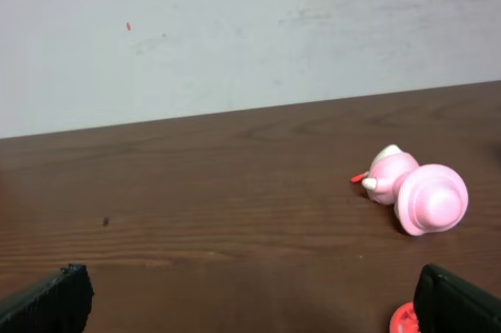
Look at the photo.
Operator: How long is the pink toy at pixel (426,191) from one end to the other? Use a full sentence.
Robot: Physically, the pink toy at pixel (426,191) is about 9.6 centimetres in length.
